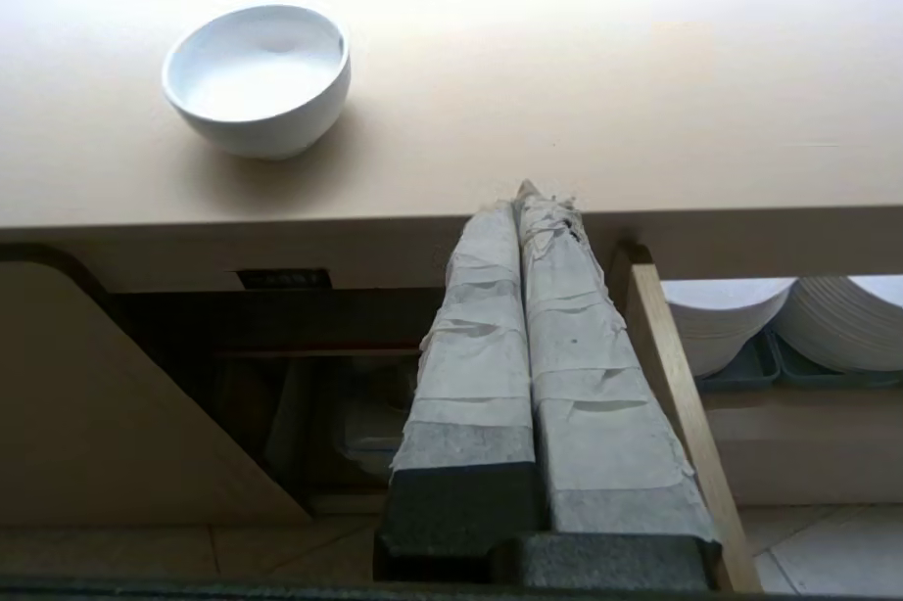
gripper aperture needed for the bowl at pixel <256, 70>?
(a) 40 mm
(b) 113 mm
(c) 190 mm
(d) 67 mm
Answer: b
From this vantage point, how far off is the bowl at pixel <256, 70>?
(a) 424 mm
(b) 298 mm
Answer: a
